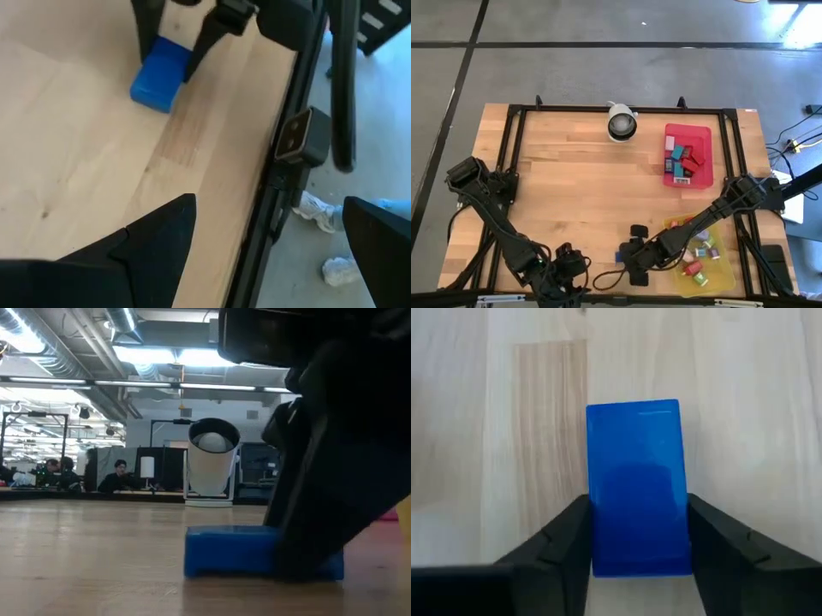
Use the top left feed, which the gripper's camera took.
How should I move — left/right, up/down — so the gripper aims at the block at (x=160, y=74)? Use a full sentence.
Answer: To center the block at (x=160, y=74) on the tool axis, the gripper moves 0.080 meters left and 0.041 meters up.
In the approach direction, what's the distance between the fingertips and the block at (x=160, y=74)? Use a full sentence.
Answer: Along the tool axis, the block at (x=160, y=74) sits beyond the tool tip by 0.151 meters.
